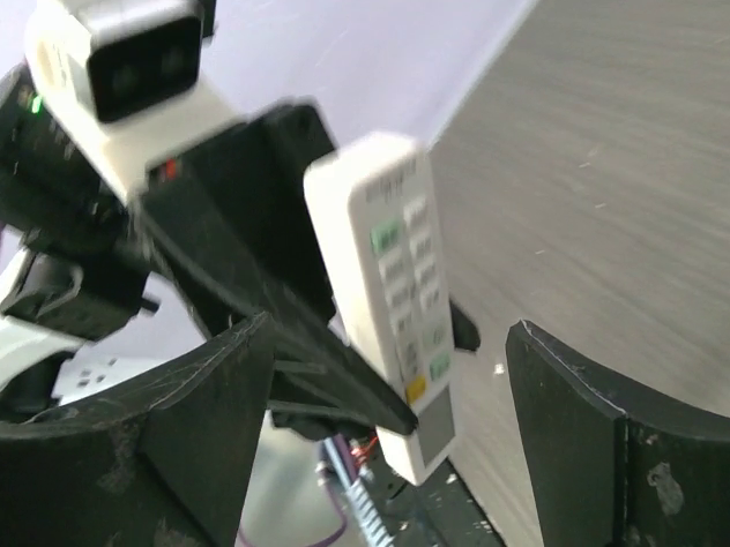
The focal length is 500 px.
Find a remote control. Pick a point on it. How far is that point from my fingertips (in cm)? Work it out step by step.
Where the fingertips would meet: at (389, 328), depth ≈ 14.9 cm
Remote control: at (367, 182), depth ≈ 13.6 cm
Forward = object depth - fingertip depth = 13.6 - 14.9 = -1.3 cm
Right of the fingertips ≈ -0.6 cm
Down from the fingertips ≈ -4.1 cm
Straight-line distance = sqrt(forward^2 + right^2 + down^2) = sqrt((-1.3)^2 + (-0.6)^2 + (-4.1)^2) = 4.3 cm
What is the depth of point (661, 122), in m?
0.47
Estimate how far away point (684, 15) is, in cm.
49.8
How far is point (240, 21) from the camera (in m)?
0.60
